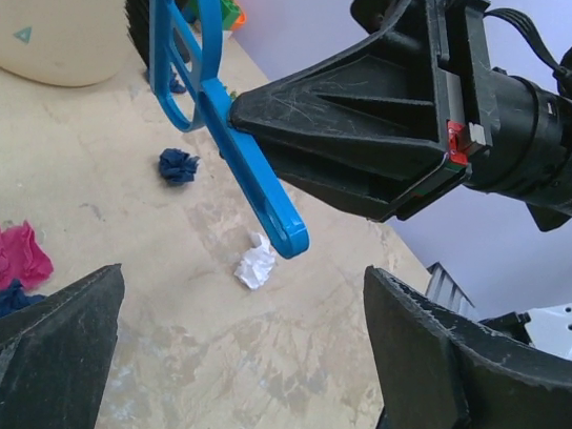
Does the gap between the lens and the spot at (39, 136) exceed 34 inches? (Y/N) N
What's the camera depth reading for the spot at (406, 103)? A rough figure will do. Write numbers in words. seven inches
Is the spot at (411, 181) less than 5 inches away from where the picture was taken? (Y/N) N
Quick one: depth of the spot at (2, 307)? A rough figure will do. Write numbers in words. eleven inches
